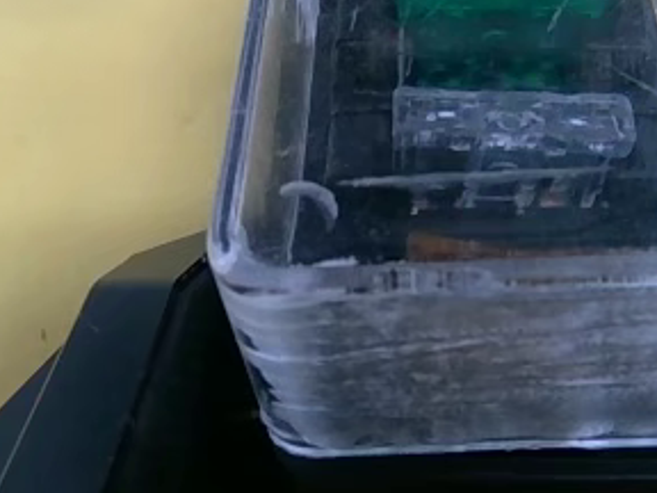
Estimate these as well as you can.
Operator: Compare the spot at column 131, row 126 with the spot at column 503, row 375: which one is closer to the camera?
Robot: Going with the spot at column 503, row 375.
Operator: What is the distance between the camera and the spot at column 566, row 71? In cm, please.
Robot: Depth: 6.8 cm.
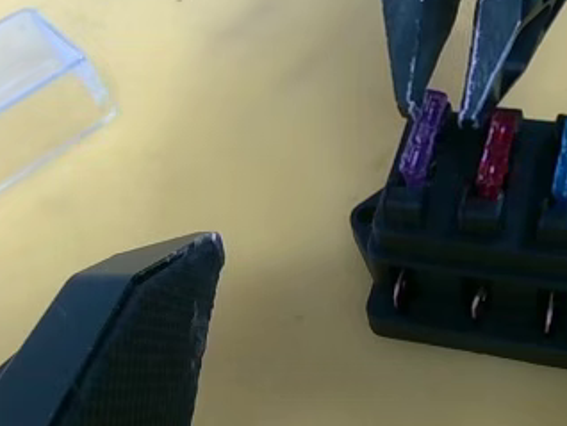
Operator: Compare the purple fuse located at column 425, row 139 with the spot at column 27, row 157: which one is closer to the camera?
Robot: Going with the purple fuse located at column 425, row 139.
Operator: What is the distance between the camera and the spot at column 170, row 352? In cm, please.
Robot: Depth: 8.6 cm.
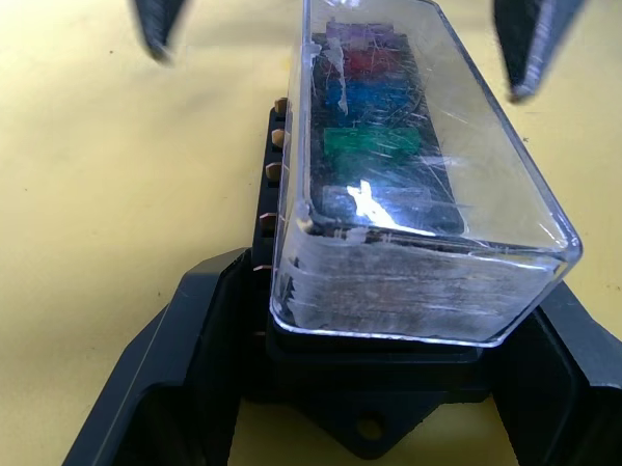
Operator: What is the distance between the camera and the spot at column 525, row 97? In cm, please.
Robot: Depth: 7.9 cm.
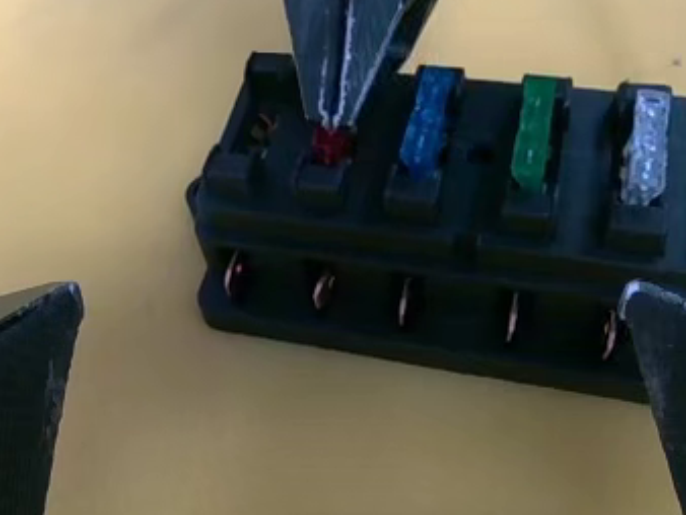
Operator: What is the distance between the camera and the red fuse located at column 331, row 140? In cm, please.
Robot: Depth: 12.7 cm.
